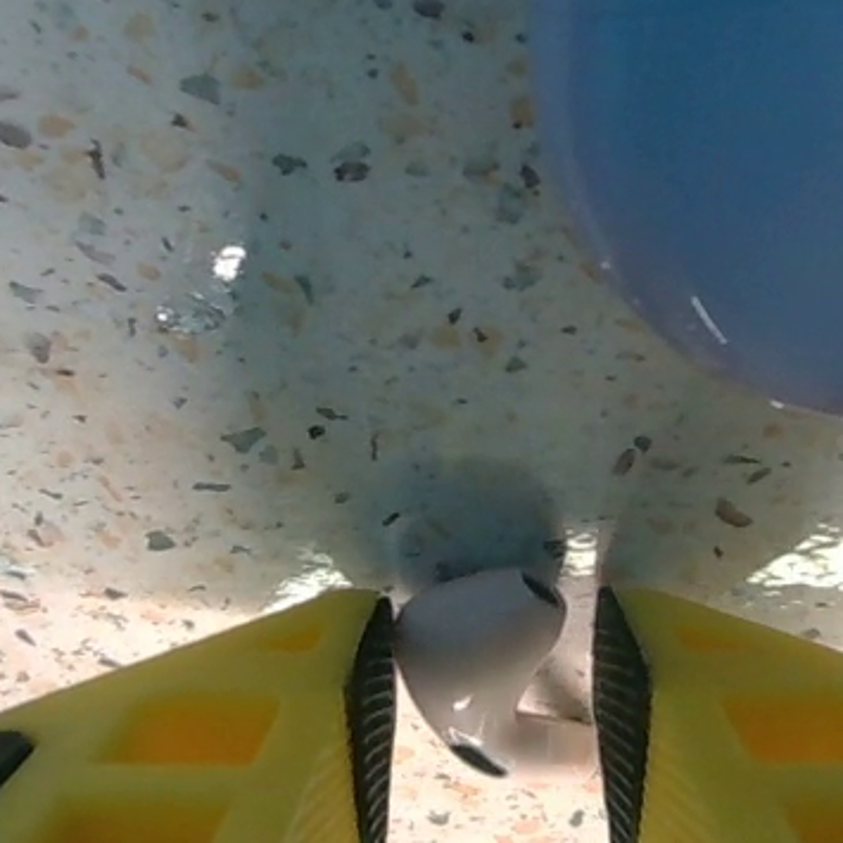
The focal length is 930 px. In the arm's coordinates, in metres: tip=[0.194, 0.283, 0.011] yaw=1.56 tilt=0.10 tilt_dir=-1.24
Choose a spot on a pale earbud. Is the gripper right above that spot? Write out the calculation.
Pale earbud: at (473, 637)
Going straight down, the gripper lands at: (494, 635)
Gap right in the picture ≈ -0.001 m
Gap up in the picture ≈ 0.007 m
Picture right, in the arm's axes = (cos(yaw), sin(yaw)) = (cos(1.56), sin(1.56)) = (0.011, 1.000)
Picture up, in the arm's axes = (-sin(yaw), cos(yaw)) = (-1.000, 0.011)
Move = gap right * picture right + gap up * picture up = -0.001 * (0.011, 1.000) + 0.007 * (-1.000, 0.011) = (-0.007, -0.001) m
New position = tip + move = (0.194, 0.283) + (-0.007, -0.001) = (0.187, 0.282) m
Length of the move = sqrt((-0.007)^2 + (-0.001)^2) = 0.007 m
Lined up (within 0.02 m)? 0.007 < 0.02, so yes
